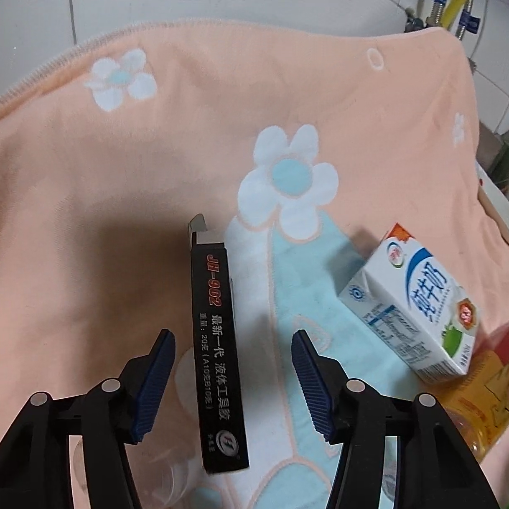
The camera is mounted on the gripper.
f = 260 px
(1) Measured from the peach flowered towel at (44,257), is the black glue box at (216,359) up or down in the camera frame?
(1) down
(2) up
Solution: 1
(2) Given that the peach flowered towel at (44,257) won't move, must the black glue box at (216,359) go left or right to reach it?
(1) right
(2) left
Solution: 2
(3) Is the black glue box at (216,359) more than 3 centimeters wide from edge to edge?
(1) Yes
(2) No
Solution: 2
